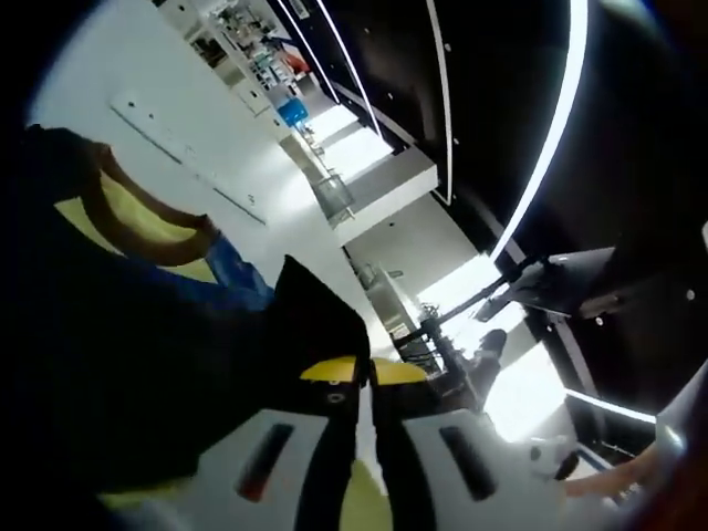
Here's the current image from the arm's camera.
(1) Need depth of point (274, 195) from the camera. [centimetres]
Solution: approx. 43.2 cm
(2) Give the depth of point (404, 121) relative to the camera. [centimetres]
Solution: approx. 414.6 cm
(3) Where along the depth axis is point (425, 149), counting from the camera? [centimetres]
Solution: approx. 424.9 cm
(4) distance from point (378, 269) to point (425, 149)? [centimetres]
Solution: approx. 314.1 cm
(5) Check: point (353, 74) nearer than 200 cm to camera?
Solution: nope
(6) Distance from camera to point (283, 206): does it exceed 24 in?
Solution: nope
